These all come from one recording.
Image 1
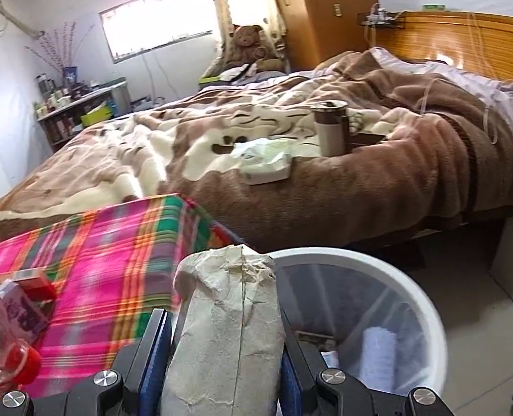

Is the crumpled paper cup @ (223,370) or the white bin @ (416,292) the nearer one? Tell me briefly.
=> The crumpled paper cup is nearer the lens.
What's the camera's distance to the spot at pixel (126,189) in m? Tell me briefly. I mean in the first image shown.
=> 0.701m from the camera.
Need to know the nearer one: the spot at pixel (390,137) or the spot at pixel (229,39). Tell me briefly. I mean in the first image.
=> The closer one is the spot at pixel (390,137).
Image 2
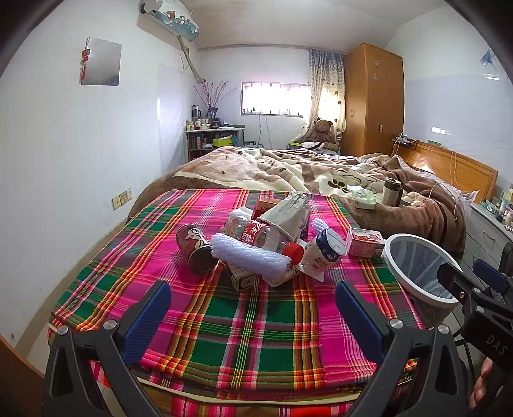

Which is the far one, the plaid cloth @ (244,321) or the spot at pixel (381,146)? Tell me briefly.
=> The more distant is the spot at pixel (381,146).
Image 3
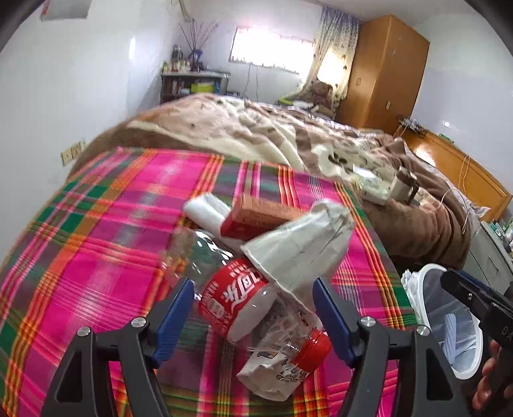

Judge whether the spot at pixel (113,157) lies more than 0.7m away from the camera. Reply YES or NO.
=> NO
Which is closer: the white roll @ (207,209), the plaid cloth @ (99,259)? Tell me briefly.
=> The plaid cloth.
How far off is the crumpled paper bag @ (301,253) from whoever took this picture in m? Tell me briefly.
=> Roughly 0.135m from the viewpoint.
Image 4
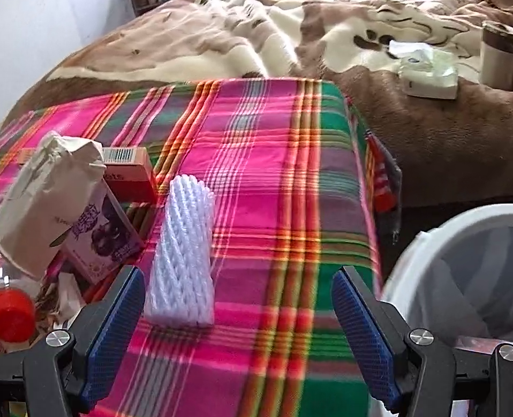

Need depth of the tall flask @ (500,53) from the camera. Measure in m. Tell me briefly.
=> Looks like 0.437m.
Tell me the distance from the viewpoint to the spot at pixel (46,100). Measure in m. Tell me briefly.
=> About 0.590m from the camera.
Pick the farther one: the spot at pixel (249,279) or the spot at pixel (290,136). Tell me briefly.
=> The spot at pixel (290,136) is the farther one.
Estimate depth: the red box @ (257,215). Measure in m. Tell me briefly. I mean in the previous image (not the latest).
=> I'd estimate 0.178m.
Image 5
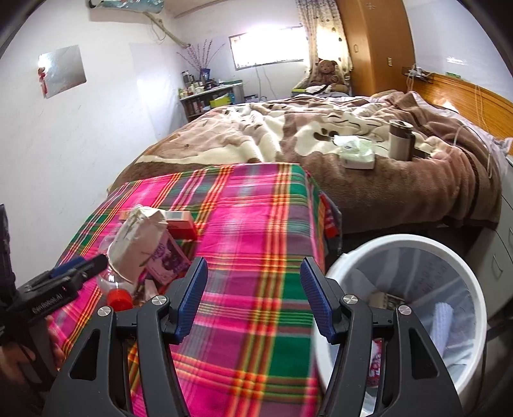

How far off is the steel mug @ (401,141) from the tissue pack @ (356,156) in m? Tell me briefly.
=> 0.195m
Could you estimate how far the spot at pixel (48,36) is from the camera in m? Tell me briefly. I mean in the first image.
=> It's 2.063m away.
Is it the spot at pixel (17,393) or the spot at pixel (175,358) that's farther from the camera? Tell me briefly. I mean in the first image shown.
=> The spot at pixel (175,358) is further away.
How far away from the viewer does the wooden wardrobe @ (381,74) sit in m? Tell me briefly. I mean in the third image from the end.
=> It's 1.424m away.
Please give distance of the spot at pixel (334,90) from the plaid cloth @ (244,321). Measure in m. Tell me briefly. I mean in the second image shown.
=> Best guess: 2.985m.
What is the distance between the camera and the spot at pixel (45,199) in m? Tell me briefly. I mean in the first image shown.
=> Roughly 0.762m.
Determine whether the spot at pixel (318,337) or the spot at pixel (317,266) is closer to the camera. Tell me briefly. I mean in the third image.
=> It's the spot at pixel (318,337).
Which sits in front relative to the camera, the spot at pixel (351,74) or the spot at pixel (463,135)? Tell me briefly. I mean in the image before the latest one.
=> The spot at pixel (463,135), by the look of it.
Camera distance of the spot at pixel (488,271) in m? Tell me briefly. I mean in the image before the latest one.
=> Somewhere near 0.231m.
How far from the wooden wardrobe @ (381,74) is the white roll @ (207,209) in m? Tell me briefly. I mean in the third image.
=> approx 2.187m
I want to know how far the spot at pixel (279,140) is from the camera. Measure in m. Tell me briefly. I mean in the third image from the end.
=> Somewhere near 0.720m.
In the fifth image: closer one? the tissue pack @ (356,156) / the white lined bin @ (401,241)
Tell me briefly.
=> The white lined bin sits closer.
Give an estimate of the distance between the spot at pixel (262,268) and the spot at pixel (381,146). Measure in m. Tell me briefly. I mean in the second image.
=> Roughly 2.336m in a straight line.
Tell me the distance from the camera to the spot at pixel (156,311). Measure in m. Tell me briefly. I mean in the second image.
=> Depth: 0.086m.
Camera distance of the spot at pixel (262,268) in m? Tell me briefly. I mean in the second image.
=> 0.250m, roughly.
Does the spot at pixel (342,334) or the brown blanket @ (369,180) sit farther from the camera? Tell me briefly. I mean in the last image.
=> The brown blanket @ (369,180) is the farther one.
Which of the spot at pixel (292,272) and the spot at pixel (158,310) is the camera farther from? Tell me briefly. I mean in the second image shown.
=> The spot at pixel (292,272) is further away.
